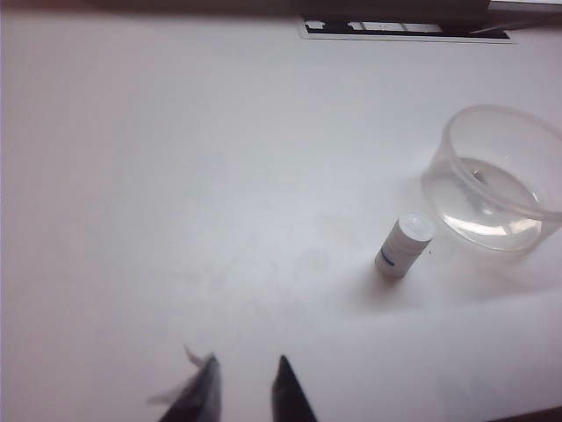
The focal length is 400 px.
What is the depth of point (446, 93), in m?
0.584
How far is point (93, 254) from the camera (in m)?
0.353
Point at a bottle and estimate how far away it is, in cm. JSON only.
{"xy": [404, 246], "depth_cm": 33.9}
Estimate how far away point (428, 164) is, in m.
0.484
